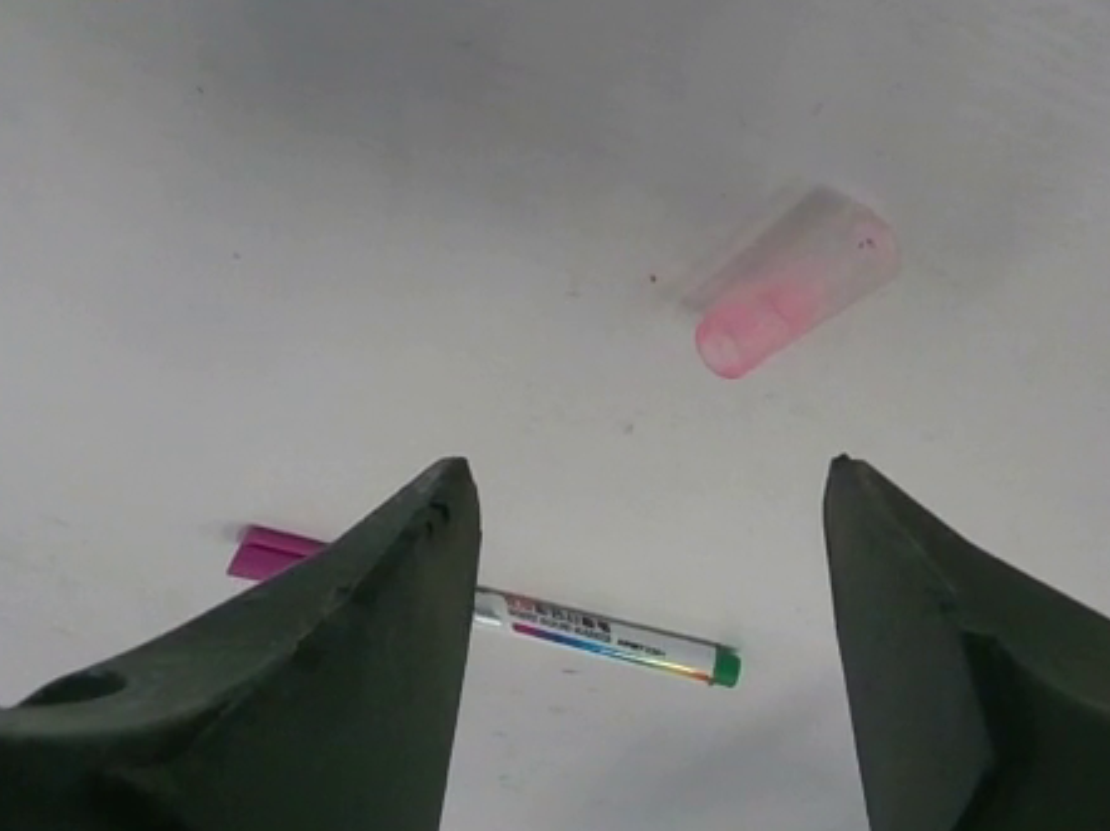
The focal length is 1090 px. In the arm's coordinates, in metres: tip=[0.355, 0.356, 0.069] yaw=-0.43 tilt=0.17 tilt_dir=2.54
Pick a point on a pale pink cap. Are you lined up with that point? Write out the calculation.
Pale pink cap: at (794, 282)
Going straight down, the gripper lands at: (711, 239)
Offset right in the picture ≈ 0.015 m
Offset up in the picture ≈ -0.009 m
Picture right, in the arm's axes = (cos(yaw), sin(yaw)) = (cos(-0.43), sin(-0.43)) = (0.909, -0.417)
Picture up, in the arm's axes = (-sin(yaw), cos(yaw)) = (0.417, 0.909)
Move = offset right × picture right + offset up × picture up = 0.015 × (0.909, -0.417) + (-0.009) × (0.417, 0.909) = (0.010, -0.014) m
Goal = tip + move = (0.355, 0.356) + (0.010, -0.014) = (0.365, 0.342) m
Length of the move = √(0.010² + (-0.014)²) = 0.017 m
Lined up (within 0.02 m)? 0.017 < 0.02, so yes
